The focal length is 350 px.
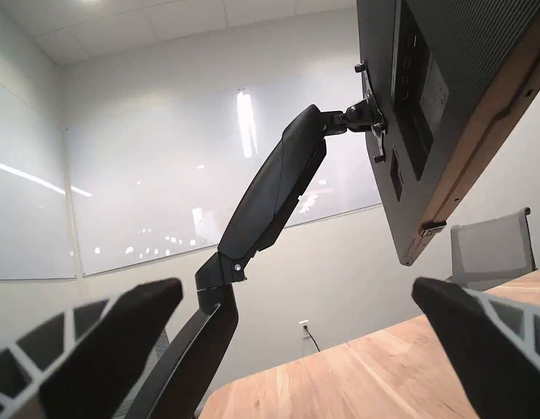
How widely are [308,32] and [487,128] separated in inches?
124.12

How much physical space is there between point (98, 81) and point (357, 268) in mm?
2626

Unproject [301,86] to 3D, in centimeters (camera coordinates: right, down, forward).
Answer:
(25.5, -102.6, 287.6)

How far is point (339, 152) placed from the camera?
9.135 ft

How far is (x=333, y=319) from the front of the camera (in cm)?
258.7

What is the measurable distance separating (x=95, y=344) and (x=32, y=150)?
277.7 cm

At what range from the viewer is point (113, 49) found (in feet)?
9.54

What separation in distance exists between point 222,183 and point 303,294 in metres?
1.04

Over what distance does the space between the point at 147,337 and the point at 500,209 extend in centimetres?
302.8

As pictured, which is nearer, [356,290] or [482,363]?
[482,363]

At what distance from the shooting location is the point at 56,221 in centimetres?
244.5

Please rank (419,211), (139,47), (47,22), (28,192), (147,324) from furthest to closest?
(139,47), (47,22), (28,192), (419,211), (147,324)

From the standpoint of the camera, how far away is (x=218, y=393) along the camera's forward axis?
2.358ft

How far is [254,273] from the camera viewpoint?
8.696 ft

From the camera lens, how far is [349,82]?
9.445ft

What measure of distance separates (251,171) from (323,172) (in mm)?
570

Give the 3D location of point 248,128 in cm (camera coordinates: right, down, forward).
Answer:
(-18.2, -65.0, 282.0)

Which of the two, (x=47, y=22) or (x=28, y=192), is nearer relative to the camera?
(x=28, y=192)

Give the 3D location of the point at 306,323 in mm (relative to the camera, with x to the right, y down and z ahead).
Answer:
(262, 845, 2582)

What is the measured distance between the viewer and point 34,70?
2.48 m

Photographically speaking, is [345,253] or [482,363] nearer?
[482,363]

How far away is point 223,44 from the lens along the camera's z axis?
115.68 inches

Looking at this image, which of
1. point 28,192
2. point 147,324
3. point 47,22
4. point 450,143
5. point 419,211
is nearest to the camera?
point 147,324
